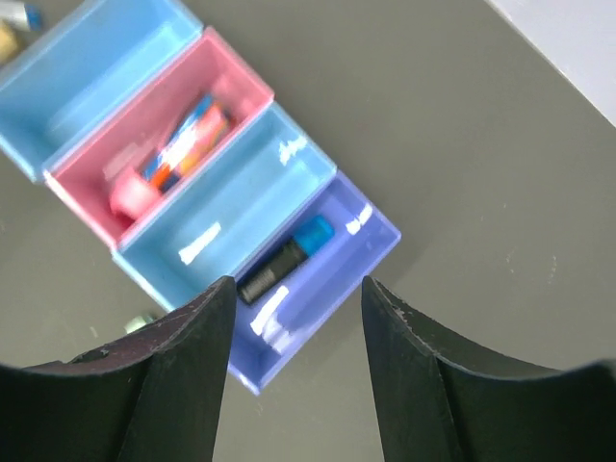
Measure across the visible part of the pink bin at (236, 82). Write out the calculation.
True size ≈ 16.9 cm
Opposite edges: (77, 215), (245, 63)
Size in pixels = √((245 − 77)² + (215 − 63)²) = 227 px
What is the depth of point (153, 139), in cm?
34.7
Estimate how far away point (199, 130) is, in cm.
31.2
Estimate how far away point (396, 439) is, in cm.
9.8
